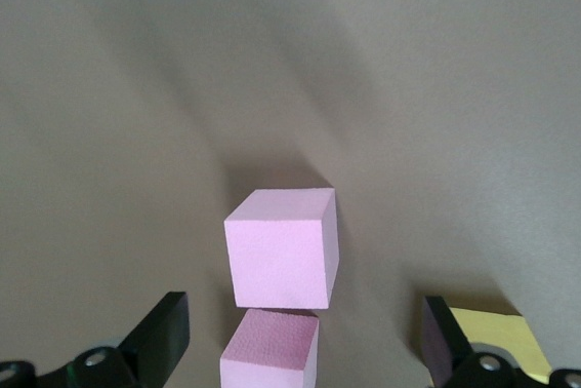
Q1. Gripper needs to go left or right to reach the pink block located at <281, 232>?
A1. Left.

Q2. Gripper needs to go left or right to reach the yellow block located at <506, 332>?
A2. Right.

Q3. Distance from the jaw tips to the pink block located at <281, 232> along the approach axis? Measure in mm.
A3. 74mm.

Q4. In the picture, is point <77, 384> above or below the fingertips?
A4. Below.

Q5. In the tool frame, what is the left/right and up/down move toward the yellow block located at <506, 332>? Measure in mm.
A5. Right 134mm, down 65mm.

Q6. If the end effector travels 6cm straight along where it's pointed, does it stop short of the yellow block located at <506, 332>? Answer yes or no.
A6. Yes.

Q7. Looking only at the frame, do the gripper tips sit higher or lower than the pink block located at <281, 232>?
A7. Lower.

